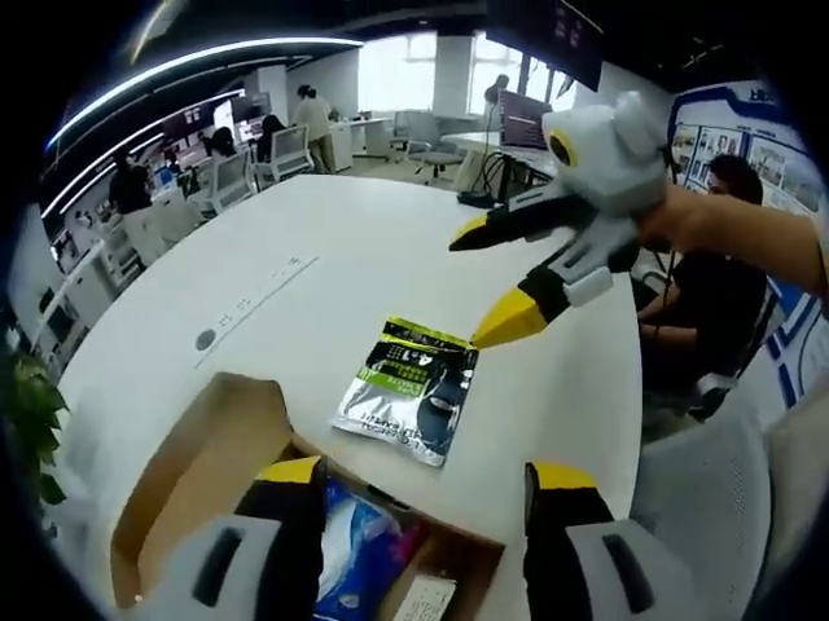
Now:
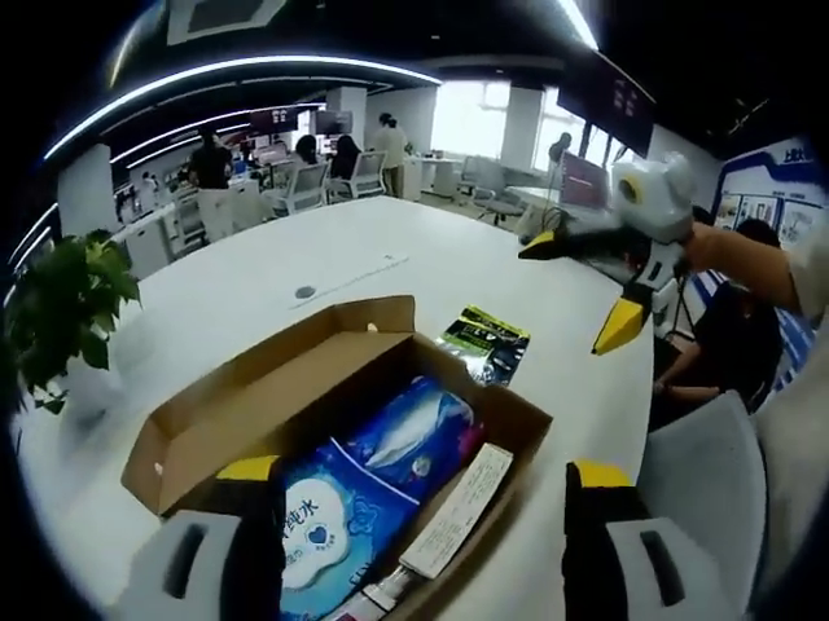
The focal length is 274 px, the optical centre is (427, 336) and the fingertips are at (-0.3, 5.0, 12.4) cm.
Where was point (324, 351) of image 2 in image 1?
[226, 435]
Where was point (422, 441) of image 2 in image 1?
[342, 578]
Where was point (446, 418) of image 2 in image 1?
[363, 543]
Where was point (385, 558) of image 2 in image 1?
out of view
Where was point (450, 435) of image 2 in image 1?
[376, 555]
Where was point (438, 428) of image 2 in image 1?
[356, 559]
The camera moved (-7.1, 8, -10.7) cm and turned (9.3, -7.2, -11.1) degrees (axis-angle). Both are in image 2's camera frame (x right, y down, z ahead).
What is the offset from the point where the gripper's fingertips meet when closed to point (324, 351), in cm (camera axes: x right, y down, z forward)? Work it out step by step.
In image 1: (226, 435)
Lens distortion: too large to triangulate
Estimated depth ≈ 31.0 cm
Right of the camera ≈ -12.2 cm
Down from the camera ≈ 1.8 cm
From the fingertips = (right, down, depth) - fingertips = (-12.2, 1.8, 31.0) - (-0.3, 5.0, 12.4) = (-11.9, -3.2, 18.6) cm
Between the fingers? no
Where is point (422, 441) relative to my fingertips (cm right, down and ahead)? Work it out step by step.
In image 1: (342, 578)
Lens distortion: too large to triangulate
Estimated depth ≈ 21.1 cm
Right of the camera ≈ -0.3 cm
Down from the camera ≈ 8.6 cm
From the fingertips = (right, down, depth) - fingertips = (-0.3, 8.6, 21.1) - (-0.3, 5.0, 12.4) = (0.0, 3.6, 8.7) cm
Between the fingers? no
